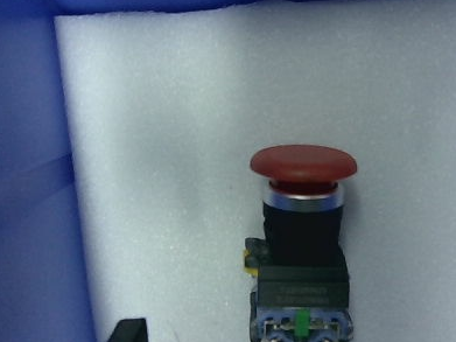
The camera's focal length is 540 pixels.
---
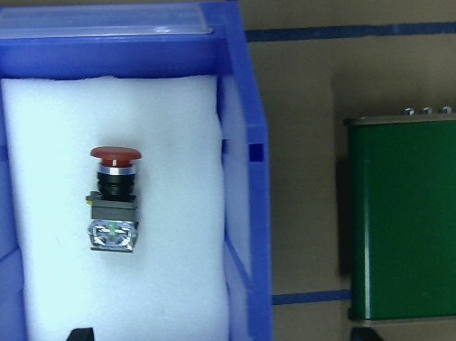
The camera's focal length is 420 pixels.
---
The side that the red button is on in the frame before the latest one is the right.
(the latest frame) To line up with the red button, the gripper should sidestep left.
